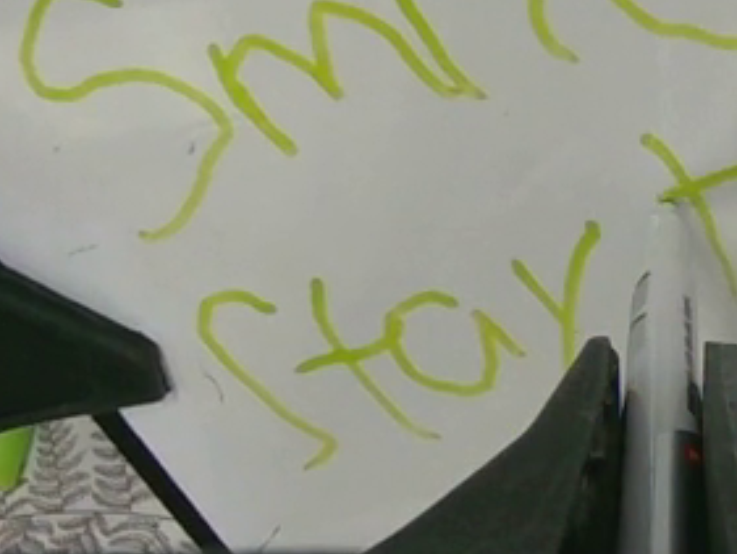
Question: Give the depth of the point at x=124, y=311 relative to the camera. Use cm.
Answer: 25.6

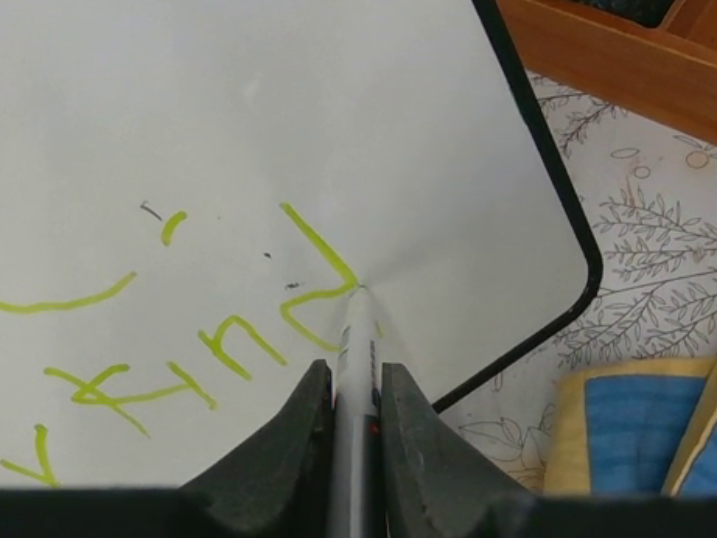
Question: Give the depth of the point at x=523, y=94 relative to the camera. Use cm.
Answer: 19.8

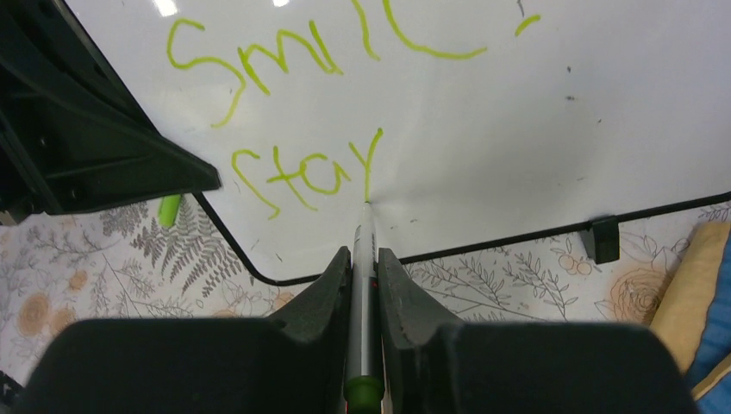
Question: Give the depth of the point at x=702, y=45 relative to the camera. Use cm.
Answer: 16.2

